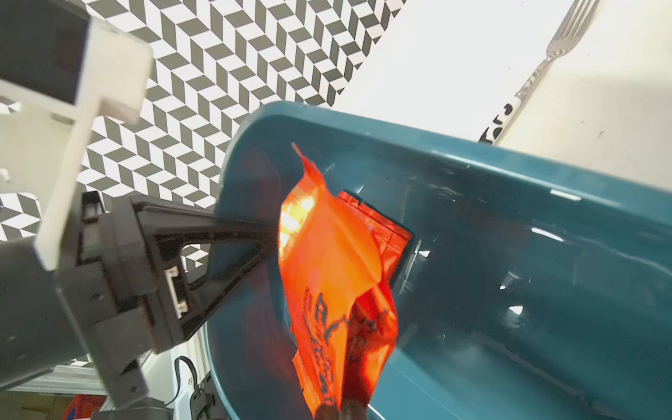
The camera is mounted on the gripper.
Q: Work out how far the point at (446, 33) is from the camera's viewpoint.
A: About 0.394 m from the camera.
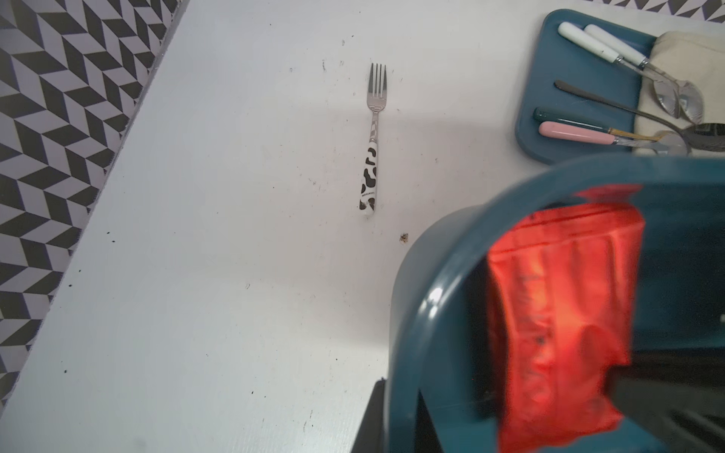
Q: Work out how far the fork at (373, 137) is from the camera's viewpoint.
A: About 0.313 m from the camera.
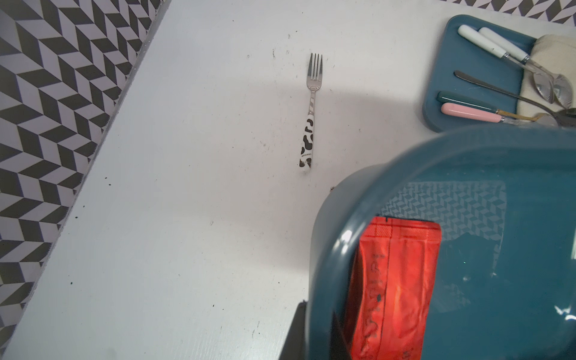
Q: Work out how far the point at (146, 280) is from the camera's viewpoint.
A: About 0.259 m from the camera.
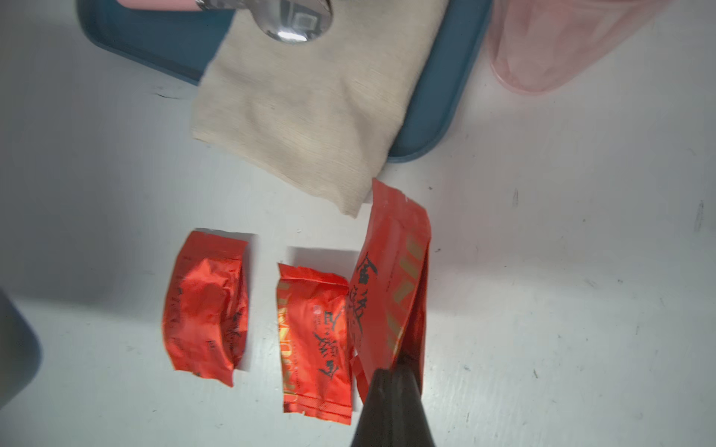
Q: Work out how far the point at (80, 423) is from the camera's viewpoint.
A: About 0.229 m from the camera.
